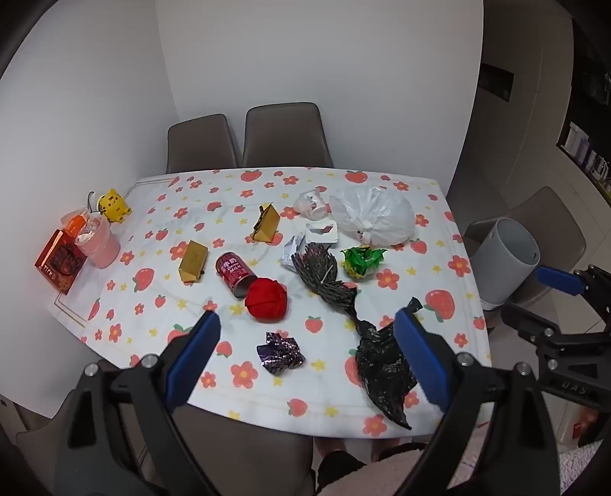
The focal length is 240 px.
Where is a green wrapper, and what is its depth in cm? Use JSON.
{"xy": [361, 261], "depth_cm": 44.5}
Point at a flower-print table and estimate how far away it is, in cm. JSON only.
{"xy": [153, 237], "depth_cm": 62.9}
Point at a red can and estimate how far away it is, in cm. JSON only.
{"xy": [233, 273], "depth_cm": 45.2}
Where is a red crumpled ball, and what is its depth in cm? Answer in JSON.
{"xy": [265, 298], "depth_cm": 41.4}
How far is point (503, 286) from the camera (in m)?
0.58
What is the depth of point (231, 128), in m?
1.20
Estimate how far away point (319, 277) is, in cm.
46.3
